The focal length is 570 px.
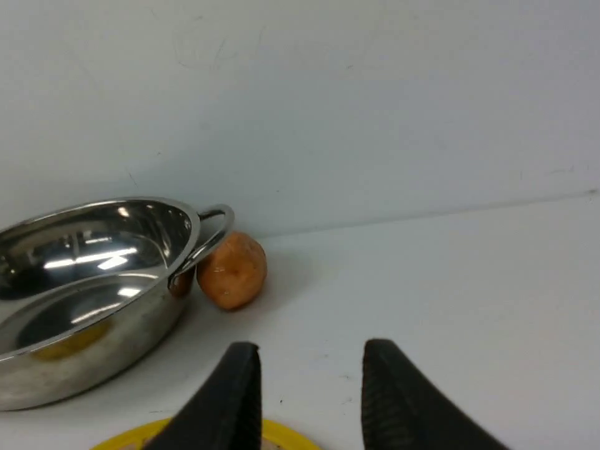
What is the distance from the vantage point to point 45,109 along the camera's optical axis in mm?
584

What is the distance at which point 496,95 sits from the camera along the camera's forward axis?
529mm

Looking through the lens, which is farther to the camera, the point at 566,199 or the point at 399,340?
the point at 566,199

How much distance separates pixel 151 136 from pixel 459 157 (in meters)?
0.31

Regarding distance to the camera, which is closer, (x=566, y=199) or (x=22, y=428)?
(x=22, y=428)

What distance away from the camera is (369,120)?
554mm

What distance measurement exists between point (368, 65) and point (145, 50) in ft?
0.69

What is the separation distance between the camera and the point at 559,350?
37.0 cm

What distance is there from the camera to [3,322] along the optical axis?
1.797ft

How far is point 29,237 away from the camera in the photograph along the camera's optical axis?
1.886ft

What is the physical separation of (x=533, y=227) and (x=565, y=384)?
20.3 cm

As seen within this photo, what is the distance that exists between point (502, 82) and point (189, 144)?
1.013ft

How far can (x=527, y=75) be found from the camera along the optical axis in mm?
517

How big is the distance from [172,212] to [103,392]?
18.8 centimetres

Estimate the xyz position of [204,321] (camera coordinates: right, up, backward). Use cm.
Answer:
(-8.4, -8.4, -49.1)

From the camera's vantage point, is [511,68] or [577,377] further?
[511,68]

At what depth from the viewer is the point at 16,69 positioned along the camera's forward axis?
0.57 metres

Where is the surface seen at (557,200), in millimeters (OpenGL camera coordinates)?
(247, 24, -552)

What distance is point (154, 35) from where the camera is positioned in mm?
535

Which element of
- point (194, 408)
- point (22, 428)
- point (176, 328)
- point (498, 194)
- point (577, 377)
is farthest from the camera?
point (498, 194)

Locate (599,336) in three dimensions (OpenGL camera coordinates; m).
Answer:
(0.195, -0.073, -0.373)

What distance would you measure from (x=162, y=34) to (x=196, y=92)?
6.1 centimetres

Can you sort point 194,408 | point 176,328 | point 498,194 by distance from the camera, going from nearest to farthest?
point 194,408, point 176,328, point 498,194
